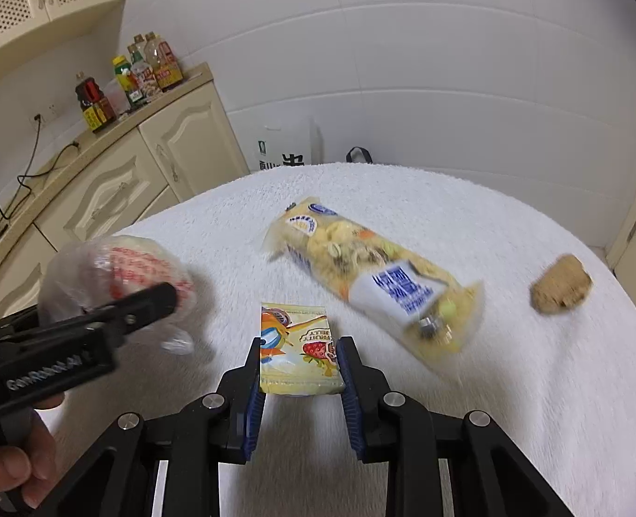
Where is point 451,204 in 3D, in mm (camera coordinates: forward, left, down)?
(194, -100, -40)

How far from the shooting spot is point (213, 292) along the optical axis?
0.593ft

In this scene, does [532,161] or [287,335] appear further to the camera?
[532,161]

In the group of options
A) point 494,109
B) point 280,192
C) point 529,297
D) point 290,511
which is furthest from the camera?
point 494,109

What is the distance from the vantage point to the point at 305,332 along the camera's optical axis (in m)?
0.12

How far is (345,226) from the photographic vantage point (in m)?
0.15

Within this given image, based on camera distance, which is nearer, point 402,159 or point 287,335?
point 287,335

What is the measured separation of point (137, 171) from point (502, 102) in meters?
1.08

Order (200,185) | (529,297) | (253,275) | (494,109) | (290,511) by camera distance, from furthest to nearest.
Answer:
(200,185) → (494,109) → (253,275) → (529,297) → (290,511)

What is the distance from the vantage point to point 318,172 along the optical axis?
0.840 ft

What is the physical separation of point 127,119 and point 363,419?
2.768 feet

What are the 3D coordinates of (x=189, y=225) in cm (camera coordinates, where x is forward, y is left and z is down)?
(23.6, 11.4, -3.0)

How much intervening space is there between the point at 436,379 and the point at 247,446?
0.09 m

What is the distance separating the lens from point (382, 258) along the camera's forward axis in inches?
5.16

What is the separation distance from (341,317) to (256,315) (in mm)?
50

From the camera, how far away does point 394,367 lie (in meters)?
0.13

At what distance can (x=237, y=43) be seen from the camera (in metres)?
0.72

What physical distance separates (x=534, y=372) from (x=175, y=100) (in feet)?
3.28

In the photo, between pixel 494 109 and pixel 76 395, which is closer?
pixel 76 395

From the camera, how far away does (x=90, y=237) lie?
53.8 centimetres

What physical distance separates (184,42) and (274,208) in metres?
1.00

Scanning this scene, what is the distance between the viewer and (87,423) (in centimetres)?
12.3

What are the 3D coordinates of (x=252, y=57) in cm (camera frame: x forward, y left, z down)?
(75.8, 20.3, -67.0)
